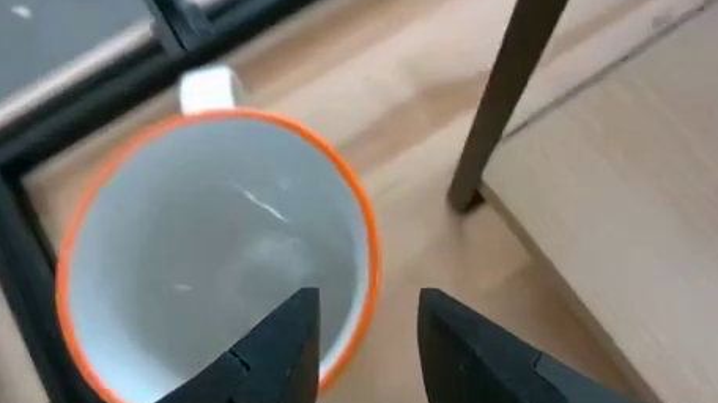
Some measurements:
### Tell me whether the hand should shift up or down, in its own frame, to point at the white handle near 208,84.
Up.

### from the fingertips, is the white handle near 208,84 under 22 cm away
Yep.

